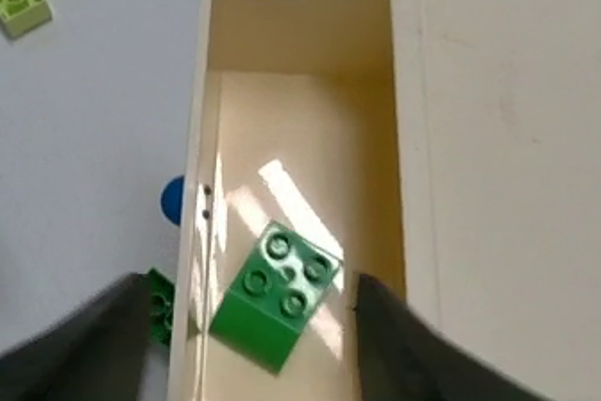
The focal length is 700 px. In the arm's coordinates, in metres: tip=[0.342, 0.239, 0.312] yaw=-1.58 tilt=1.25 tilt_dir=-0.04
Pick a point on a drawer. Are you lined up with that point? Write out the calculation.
Drawer: pixel (569, 126)
Spot straight below the gripper: (242, 370)
Gap right in the image ≈ 0.102 m
Gap up in the image ≈ 0.068 m
Image right, in the arm's axes = (cos(yaw), sin(yaw)) = (cos(-1.58), sin(-1.58)) = (-0.009, -1.000)
Image up, in the arm's axes = (-sin(yaw), cos(yaw)) = (1.000, -0.009)
Move = gap right · image right + gap up · image up = 0.102 · (-0.009, -1.000) + 0.068 · (1.000, -0.009) = (0.067, -0.103) m
Target = tip + move = (0.342, 0.239) + (0.067, -0.103) = (0.409, 0.136) m
Length of the move = √(0.067² + (-0.103)²) = 0.123 m
Lined up (within 0.02 m)? 0.123 ≥ 0.02, so no
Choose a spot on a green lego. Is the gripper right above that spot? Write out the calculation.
Green lego: pixel (278, 290)
Spot straight below the gripper: (242, 370)
Gap right in the image ≈ 0.012 m
Gap up in the image ≈ 0.026 m
Image right, in the arm's axes = (cos(yaw), sin(yaw)) = (cos(-1.58), sin(-1.58)) = (-0.009, -1.000)
Image up, in the arm's axes = (-sin(yaw), cos(yaw)) = (1.000, -0.009)
Move = gap right · image right + gap up · image up = 0.012 · (-0.009, -1.000) + 0.026 · (1.000, -0.009) = (0.026, -0.012) m
Target = tip + move = (0.342, 0.239) + (0.026, -0.012) = (0.368, 0.227) m
Length of the move = √(0.026² + (-0.012)²) = 0.029 m
Lined up (within 0.02 m)? 0.029 ≥ 0.02, so no
